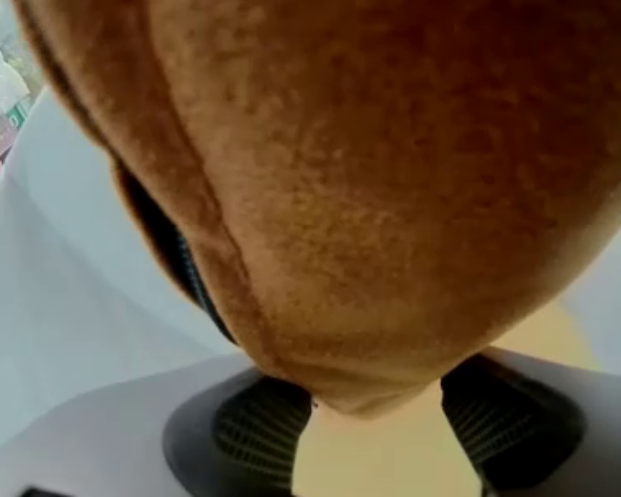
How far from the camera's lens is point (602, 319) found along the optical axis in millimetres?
152

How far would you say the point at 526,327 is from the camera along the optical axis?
0.206 meters

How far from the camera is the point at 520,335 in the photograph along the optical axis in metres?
0.206

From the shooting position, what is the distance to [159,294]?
0.659 feet

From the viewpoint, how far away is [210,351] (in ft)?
0.716

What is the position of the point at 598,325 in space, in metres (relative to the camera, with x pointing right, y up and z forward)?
(0.310, -0.101, 0.154)

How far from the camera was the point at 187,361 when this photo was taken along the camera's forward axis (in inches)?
8.29

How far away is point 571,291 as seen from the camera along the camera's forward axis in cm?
19.0

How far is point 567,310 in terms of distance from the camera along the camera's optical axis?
18.6 centimetres

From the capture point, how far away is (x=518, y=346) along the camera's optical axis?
0.655 feet
